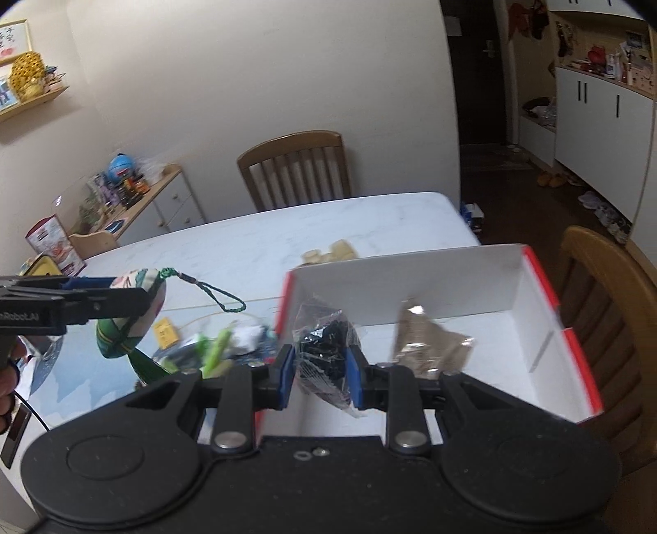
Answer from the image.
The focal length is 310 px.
| range to point 82,386 | 422 mm |
| sensor-to-red-and-white cardboard box at pixel 546,283 distance | 244 mm |
| camera-to-point 366,291 distance | 359 mm |
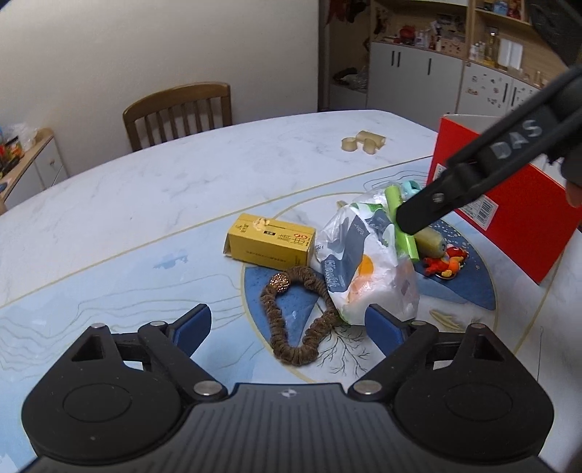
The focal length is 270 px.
| range to point 246,96 | 1114 mm |
| sensor-to-point 272,172 distance | 367 mm |
| camera-to-point 353,376 distance | 163 mm |
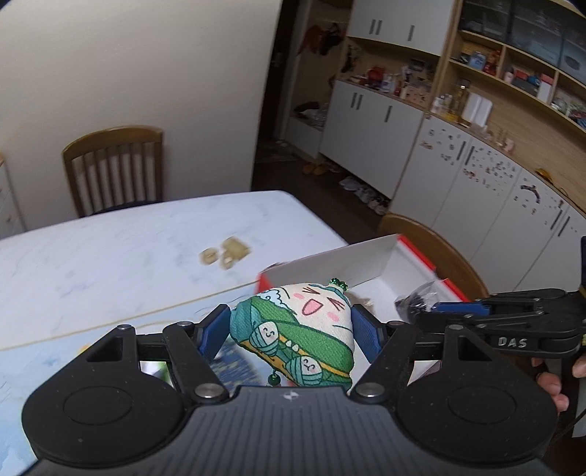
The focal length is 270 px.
| range to the green cartoon-faced fabric pouch at pixel 296,329 | 128 mm |
| sensor-to-point 192,69 distance | 948 mm |
| camera-to-point 75,212 distance | 981 mm |
